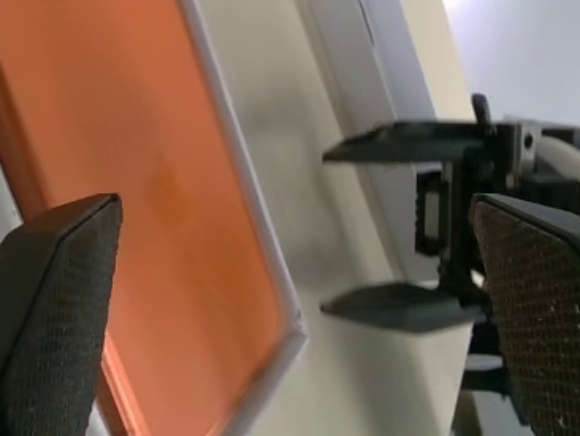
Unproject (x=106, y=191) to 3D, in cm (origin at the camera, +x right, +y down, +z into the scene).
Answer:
(-4.1, -0.6, 13.6)

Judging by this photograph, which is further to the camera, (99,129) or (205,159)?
(205,159)

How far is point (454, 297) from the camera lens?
0.850 ft

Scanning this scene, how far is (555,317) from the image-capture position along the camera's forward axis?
82mm

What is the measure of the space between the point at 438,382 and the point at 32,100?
358 millimetres

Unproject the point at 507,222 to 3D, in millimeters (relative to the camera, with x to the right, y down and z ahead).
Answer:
(32, 1, 95)

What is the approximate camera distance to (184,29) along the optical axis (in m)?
0.178

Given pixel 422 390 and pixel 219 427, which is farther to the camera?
pixel 422 390

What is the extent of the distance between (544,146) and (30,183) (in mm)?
204

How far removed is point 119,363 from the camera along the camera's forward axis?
0.132 m

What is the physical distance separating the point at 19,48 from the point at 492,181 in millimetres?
195

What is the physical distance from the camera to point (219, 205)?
180 mm

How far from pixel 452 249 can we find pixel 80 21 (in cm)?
18.5

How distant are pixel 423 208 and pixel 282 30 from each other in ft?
0.358

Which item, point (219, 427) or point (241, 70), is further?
point (241, 70)

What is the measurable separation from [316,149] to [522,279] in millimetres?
224

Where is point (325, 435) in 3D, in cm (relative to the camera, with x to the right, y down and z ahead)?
(1.4, 8.8, 26.4)

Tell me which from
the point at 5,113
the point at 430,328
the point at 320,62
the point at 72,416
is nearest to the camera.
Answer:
the point at 72,416

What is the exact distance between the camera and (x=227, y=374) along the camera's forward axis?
170mm

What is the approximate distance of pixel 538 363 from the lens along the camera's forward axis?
0.087 m

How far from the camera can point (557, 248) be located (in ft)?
0.266

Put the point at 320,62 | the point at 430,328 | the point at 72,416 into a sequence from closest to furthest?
the point at 72,416 → the point at 430,328 → the point at 320,62

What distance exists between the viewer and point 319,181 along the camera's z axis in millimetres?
305
